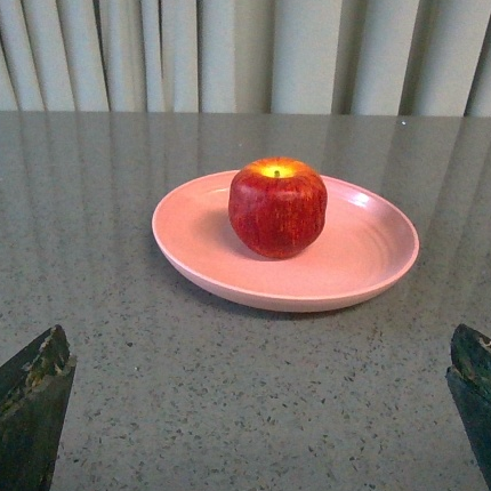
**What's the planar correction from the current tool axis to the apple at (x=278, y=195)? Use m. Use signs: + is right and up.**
(0.04, -0.06)

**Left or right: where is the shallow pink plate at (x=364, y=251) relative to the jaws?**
right

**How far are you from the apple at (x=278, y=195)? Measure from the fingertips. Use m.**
0.21

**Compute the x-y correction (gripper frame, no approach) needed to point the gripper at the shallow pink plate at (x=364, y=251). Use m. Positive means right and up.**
(0.11, -0.12)

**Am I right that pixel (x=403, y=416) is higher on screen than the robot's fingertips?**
no

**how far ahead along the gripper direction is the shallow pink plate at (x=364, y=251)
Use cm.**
22

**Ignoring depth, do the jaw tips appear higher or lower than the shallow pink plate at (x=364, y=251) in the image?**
lower

